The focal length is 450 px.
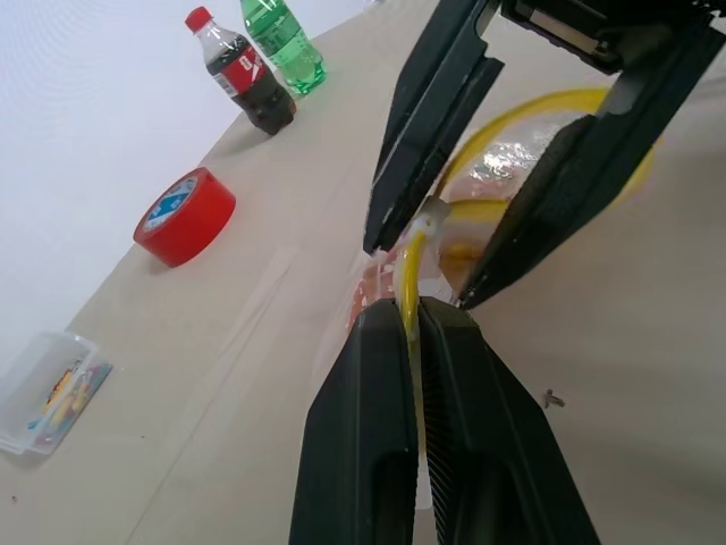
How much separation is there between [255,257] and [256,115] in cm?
24.5

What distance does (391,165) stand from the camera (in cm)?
10.1

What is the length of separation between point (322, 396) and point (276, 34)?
566 mm

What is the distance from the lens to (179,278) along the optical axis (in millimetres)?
449

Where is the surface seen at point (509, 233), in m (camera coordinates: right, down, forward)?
(0.034, -0.010, 0.104)

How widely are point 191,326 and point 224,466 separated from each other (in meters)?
0.157

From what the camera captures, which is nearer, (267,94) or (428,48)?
(428,48)

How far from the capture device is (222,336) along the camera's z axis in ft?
1.066

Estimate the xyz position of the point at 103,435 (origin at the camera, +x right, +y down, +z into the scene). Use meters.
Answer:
(-0.196, 0.121, 0.336)

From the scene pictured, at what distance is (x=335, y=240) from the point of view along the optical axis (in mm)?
322

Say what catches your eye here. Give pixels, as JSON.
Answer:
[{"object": "orange snacks", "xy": [472, 244]}, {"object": "clear plastic bag", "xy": [534, 158]}]

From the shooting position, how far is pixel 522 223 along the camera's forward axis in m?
0.102

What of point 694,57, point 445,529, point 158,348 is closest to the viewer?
point 445,529

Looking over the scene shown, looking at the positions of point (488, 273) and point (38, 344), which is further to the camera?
point (38, 344)

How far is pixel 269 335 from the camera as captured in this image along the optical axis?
29.2 cm

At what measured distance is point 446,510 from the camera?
0.066m

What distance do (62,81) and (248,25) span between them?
0.825 feet

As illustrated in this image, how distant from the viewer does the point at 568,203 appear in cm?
10.1
